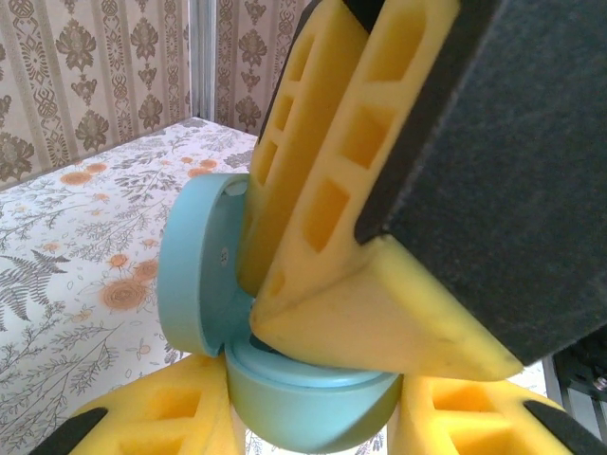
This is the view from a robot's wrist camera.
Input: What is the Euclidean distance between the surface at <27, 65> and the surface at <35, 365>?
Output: It comes to 43.1 centimeters.
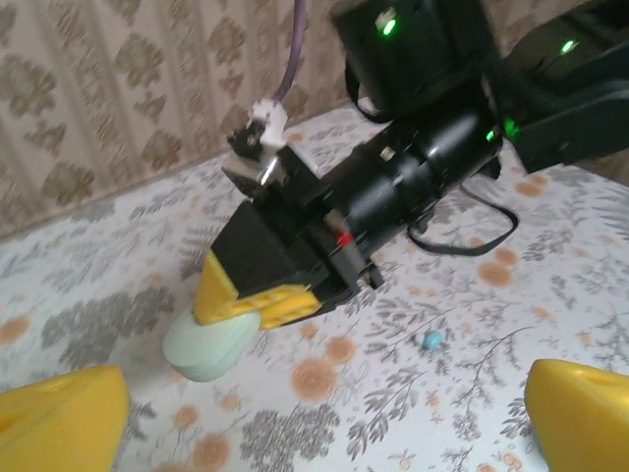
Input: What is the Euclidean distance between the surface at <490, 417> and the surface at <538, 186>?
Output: It comes to 42.0 centimeters.
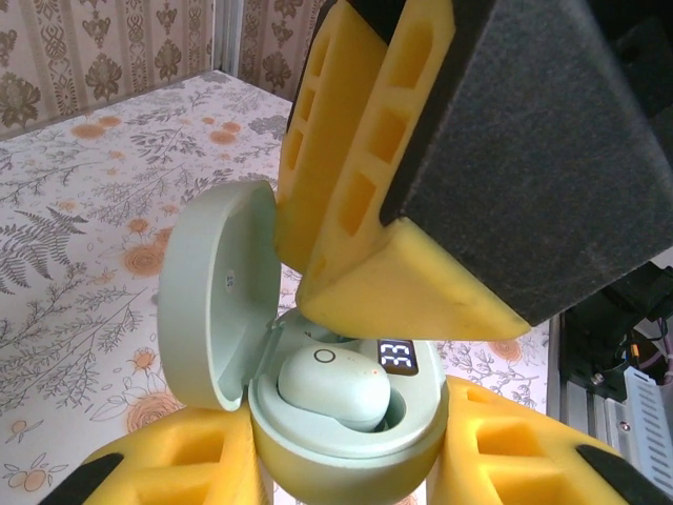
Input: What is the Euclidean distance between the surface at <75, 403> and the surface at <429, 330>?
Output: It comes to 33.5 centimeters.
